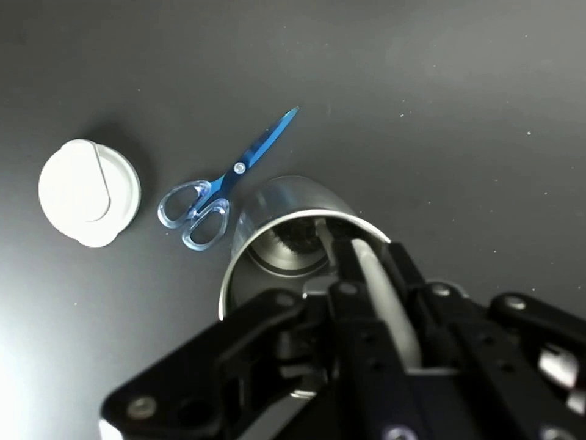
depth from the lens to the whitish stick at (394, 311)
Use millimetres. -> About 133 mm from the camera.
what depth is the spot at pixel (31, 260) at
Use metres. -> 0.417 m.
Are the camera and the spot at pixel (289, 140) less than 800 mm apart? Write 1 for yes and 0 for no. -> 1
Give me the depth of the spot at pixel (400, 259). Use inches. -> It's about 6.0 in away.
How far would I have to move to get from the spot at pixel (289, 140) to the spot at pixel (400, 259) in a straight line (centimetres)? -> approx 27.7 cm
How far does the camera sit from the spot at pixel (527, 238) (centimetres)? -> About 43.8 cm.
